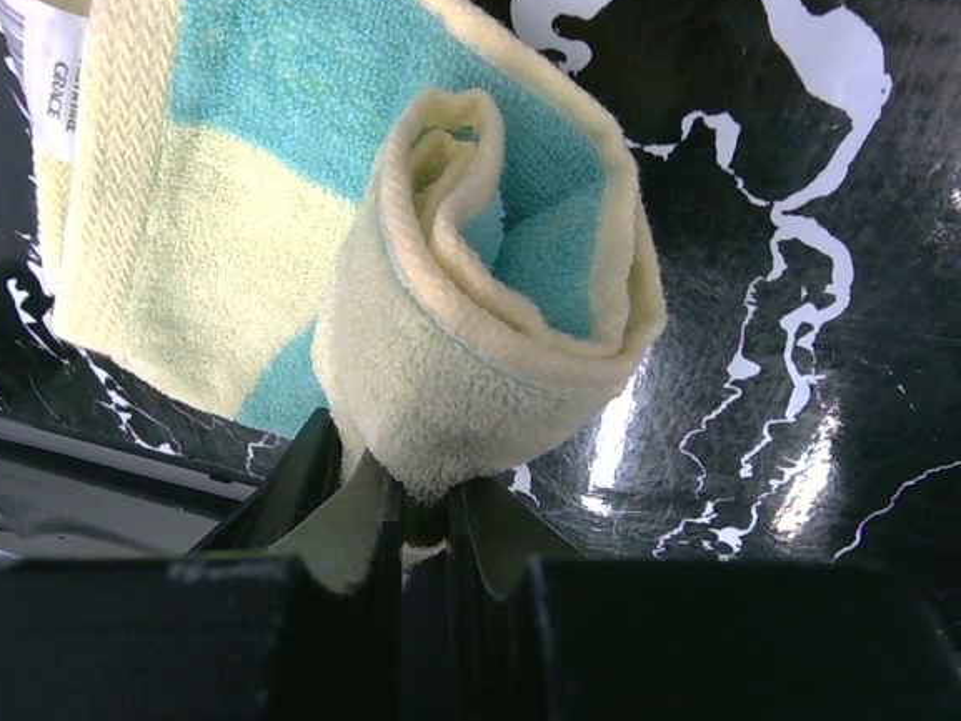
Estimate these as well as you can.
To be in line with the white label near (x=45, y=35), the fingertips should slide 7.8 cm left.
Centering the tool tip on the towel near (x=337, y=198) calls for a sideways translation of 1.8 cm left.
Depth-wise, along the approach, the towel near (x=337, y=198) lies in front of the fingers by 3.1 cm.
